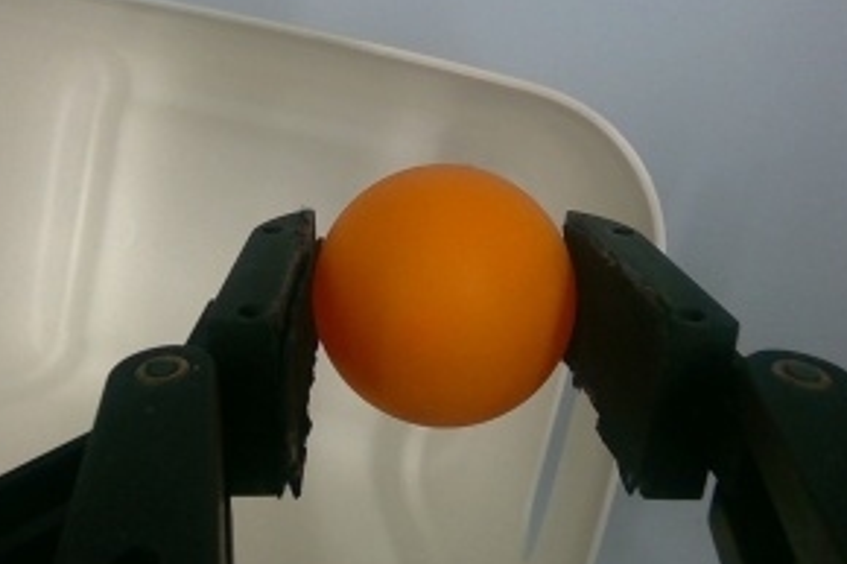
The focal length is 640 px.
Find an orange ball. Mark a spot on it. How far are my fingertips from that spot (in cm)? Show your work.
Where the fingertips would meet: at (439, 264), depth ≈ 11.4 cm
Orange ball: at (442, 284), depth ≈ 7.6 cm
Ahead = object depth - fingertip depth = 7.6 - 11.4 = -3.8 cm
Right of the fingertips ≈ -0.3 cm
Down from the fingertips ≈ 0.0 cm
Distance = sqrt(ahead^2 + right^2 + down^2) = sqrt((-3.8)^2 + (-0.3)^2 + 0.0^2) = 3.8 cm
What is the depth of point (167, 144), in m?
0.303
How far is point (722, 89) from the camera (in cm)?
26.4
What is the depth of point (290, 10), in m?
0.293
